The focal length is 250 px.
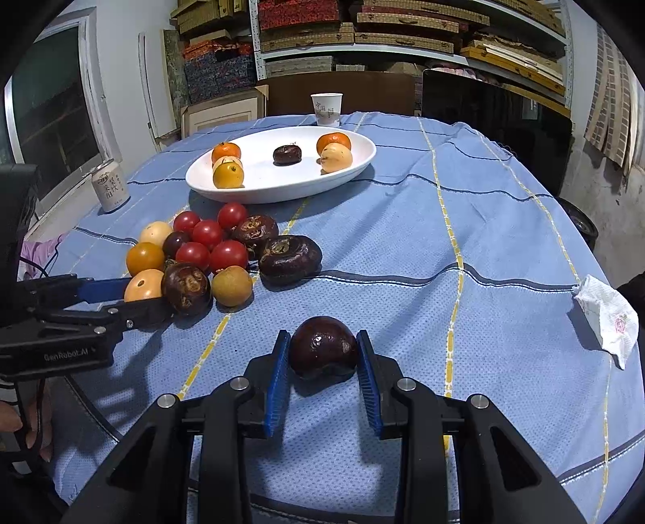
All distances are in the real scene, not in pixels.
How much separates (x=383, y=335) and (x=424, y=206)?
16.3cm

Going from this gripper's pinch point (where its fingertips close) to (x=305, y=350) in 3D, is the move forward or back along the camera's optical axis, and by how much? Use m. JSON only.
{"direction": "back", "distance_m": 0.019}

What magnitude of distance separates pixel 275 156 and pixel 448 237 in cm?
25.5

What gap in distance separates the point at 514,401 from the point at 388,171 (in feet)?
0.992

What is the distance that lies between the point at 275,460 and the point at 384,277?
5.47 inches

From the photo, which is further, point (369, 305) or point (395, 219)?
point (395, 219)

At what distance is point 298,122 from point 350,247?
546 millimetres

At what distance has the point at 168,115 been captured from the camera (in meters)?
1.174

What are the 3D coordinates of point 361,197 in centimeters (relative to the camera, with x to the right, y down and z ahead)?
(4.1, -8.5, 26.1)

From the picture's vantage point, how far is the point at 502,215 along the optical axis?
0.224 meters

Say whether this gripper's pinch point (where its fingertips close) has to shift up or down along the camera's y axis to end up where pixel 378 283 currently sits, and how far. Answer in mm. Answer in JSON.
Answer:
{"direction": "up", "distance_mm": 30}

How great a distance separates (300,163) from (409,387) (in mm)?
326

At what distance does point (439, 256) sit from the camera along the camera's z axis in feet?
0.620

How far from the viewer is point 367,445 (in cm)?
9.9

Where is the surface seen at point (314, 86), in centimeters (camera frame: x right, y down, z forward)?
(-5.5, -104.8, 109.1)

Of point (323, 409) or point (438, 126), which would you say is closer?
point (323, 409)

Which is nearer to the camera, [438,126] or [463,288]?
[463,288]

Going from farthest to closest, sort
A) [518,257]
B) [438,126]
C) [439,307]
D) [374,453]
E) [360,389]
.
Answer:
1. [438,126]
2. [518,257]
3. [439,307]
4. [360,389]
5. [374,453]

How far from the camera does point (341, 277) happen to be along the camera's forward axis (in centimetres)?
18.2

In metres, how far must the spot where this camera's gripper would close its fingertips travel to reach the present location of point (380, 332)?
0.038

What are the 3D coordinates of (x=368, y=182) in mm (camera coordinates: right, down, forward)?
(54, -113, 286)

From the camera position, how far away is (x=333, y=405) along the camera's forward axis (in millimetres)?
115

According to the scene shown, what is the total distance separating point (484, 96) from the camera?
1.830 metres

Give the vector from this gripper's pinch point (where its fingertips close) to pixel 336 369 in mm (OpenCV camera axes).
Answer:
(5, 8, -17)

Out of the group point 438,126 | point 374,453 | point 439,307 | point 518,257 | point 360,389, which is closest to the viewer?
point 374,453

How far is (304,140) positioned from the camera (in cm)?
37.9

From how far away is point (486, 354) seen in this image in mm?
126
